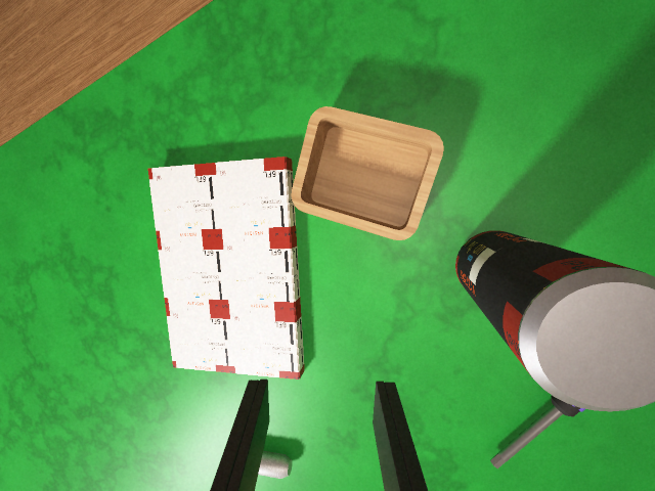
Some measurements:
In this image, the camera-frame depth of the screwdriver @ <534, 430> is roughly 228 millimetres.
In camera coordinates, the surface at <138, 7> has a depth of 1175 millimetres.
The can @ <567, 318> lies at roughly 102 millimetres from the camera.
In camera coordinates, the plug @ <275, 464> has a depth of 283 millimetres.
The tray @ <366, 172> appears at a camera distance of 237 millimetres.
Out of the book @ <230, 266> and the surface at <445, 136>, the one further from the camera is the book @ <230, 266>.
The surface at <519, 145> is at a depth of 213 millimetres.
